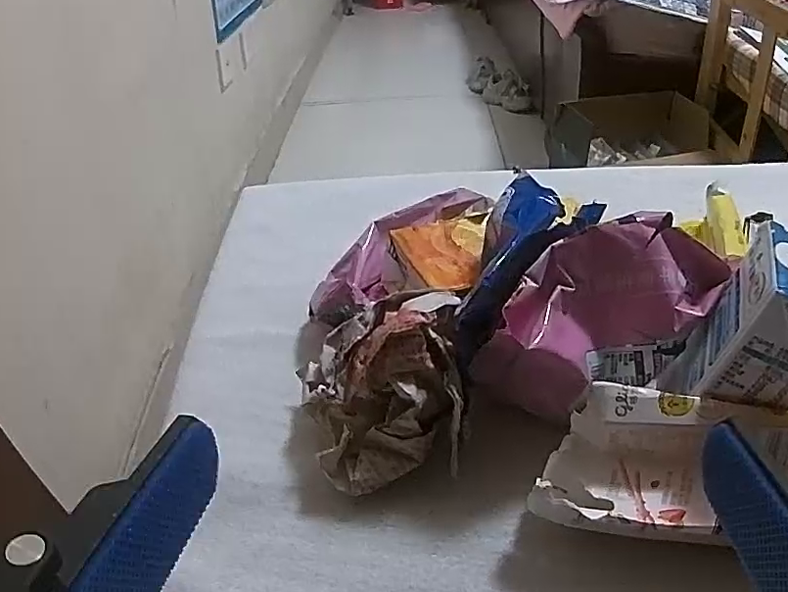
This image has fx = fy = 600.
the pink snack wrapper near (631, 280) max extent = 11.4cm
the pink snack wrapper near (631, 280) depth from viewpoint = 25.8cm
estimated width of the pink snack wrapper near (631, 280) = 5.4cm
